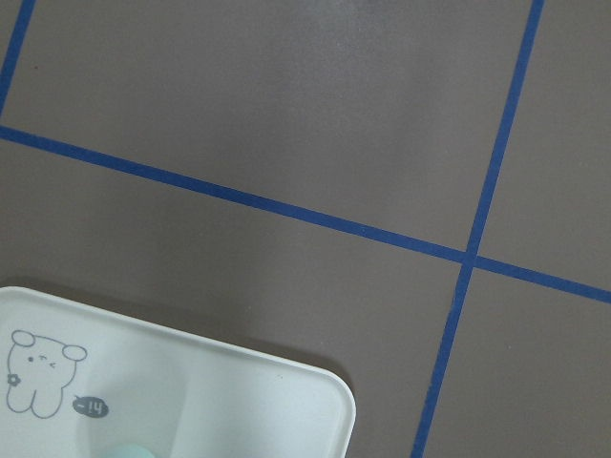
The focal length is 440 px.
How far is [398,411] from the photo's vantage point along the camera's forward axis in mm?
369

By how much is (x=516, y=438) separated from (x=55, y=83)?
48.2 cm

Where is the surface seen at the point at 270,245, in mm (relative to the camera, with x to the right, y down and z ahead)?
(-29, 15, 361)

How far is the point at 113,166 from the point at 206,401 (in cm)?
20.4

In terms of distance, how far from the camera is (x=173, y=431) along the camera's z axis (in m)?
0.354

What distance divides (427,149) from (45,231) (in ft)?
1.040

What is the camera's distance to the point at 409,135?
368 millimetres

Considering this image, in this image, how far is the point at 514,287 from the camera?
0.374 meters

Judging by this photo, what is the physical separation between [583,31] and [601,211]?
0.155m

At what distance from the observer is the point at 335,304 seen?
365 millimetres

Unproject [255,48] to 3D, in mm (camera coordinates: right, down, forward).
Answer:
(-41, -147, 360)

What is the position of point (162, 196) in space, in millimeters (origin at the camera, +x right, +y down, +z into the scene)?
(-115, -25, 356)

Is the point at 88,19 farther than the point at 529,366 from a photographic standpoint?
No

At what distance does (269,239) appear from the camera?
0.361 metres

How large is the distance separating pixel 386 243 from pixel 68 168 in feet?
0.867

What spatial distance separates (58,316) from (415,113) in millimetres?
333

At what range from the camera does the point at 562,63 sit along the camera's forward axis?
0.375 m

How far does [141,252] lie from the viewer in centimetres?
35.5

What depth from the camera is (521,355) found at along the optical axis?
0.376m
